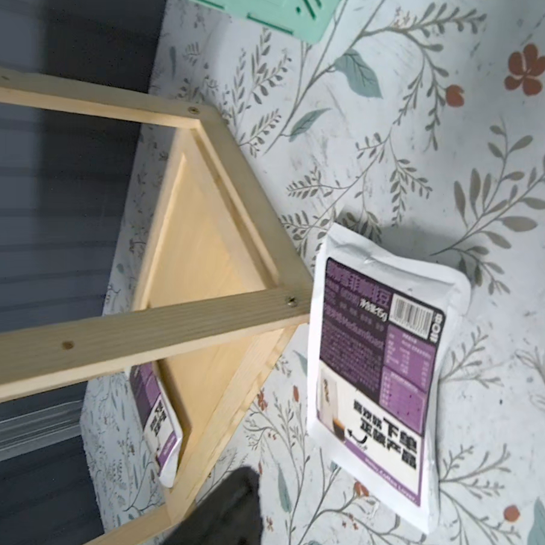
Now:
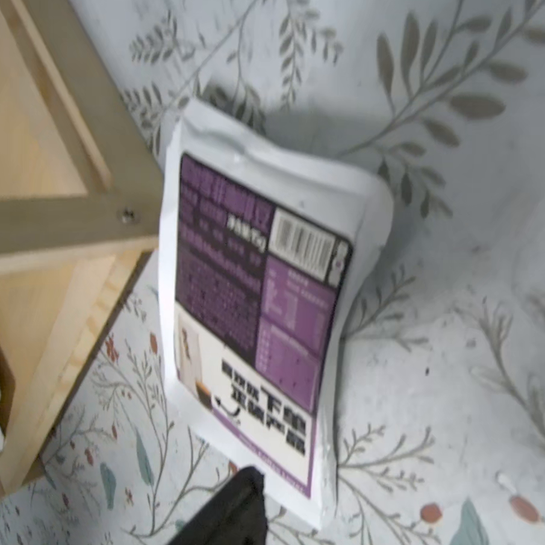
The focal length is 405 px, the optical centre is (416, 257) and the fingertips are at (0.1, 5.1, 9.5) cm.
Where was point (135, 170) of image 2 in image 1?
[293, 269]
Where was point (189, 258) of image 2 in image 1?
[331, 328]
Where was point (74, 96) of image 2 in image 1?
[254, 222]
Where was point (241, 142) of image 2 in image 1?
[368, 250]
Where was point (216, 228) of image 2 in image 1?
[352, 307]
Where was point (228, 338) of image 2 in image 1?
[359, 383]
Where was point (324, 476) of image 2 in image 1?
[430, 486]
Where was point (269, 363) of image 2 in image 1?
[389, 399]
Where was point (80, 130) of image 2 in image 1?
[258, 246]
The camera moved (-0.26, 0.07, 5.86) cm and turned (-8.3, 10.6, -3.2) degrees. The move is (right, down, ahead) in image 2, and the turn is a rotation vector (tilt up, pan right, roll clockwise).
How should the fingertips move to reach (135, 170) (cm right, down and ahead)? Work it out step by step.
Match in image 1: (293, 269)
Lens distortion: small
With the camera's turn undone = (293, 269) rotated by (8.3, -10.6, 3.2) degrees = (205, 199)
Shift in x = 205 - 135 = 70 px
Pixels from centre = 205 - 416 = -211 px
Depth = (focal length * move right - pixels from centre * move ahead) / shift = (405 * (-0.26) - (-211) * 5.86) / 70 = (-105.3 - (-1236.46)) / 70 = 1131.16 / 70 = 16.2 cm
Right of the camera: about -11.2 cm
Down from the camera: about -3.3 cm
From the fingertips = (right, down, depth) - fingertips = (-11.2, -3.3, 16.2) - (0.1, 5.1, 9.5) = (-11.3, -8.4, 6.7) cm
Would closing now pinch that exact spot? no
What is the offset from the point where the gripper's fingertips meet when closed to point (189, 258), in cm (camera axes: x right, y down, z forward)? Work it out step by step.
Match in image 1: (331, 328)
Lens distortion: small
With the camera's turn undone = (331, 328) rotated by (8.3, -10.6, 3.2) degrees = (248, 264)
Shift in x = 248 - 189 = 59 px
Pixels from centre = 248 - 416 = -168 px
Depth = (focal length * move right - pixels from centre * move ahead) / shift = (405 * (-0.26) - (-168) * 5.86) / 59 = (-105.3 - (-984.48)) / 59 = 879.18 / 59 = 14.9 cm
Right of the camera = (x - centre x) * depth / focal length = (189 - 416) * 14.9 / 405 = -8.4 cm
Down from the camera = (y - centre y) * depth / focal length = (258 - 257) * 14.9 / 405 = 0.0 cm
From the fingertips = (right, down, depth) - fingertips = (-8.4, 0.0, 14.9) - (0.1, 5.1, 9.5) = (-8.5, -5.1, 5.4) cm
Would closing now pinch that exact spot? no
